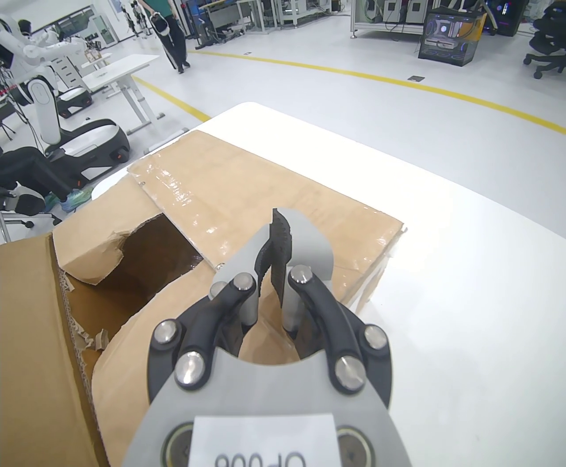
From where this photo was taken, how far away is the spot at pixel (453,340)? 226 mm
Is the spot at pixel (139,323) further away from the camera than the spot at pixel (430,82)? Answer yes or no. no
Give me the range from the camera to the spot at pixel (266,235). 118 mm
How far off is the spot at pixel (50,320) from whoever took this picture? 170 mm
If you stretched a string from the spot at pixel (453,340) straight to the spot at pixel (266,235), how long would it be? 269 mm
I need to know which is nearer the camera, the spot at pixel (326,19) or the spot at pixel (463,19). the spot at pixel (463,19)
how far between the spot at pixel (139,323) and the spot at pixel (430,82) 2451 mm
